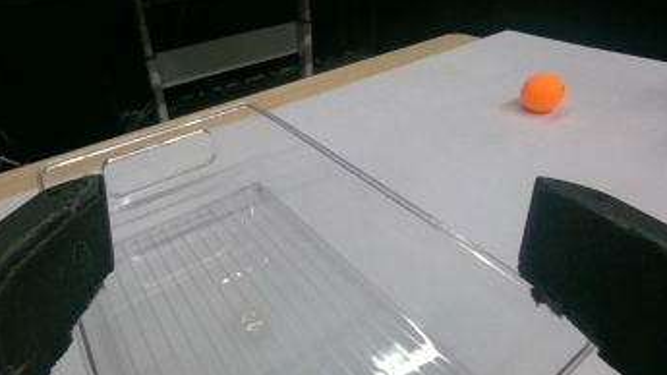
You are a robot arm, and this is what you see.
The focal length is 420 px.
How far does the camera sit from the tray? Reply in plain English.
Depth: 27.4 cm.
How wide must the gripper open to fit around the orange ping-pong ball? Reply in plain English.
I'd put it at 4.0 cm.
So how far away from us is the orange ping-pong ball in this picture? Reply in plain English.
I'd say 43.6 cm.
Any idea how far the orange ping-pong ball at pixel (544,89) is from the tray at pixel (294,287)? Reply in plain English.
Just about 35.0 cm.
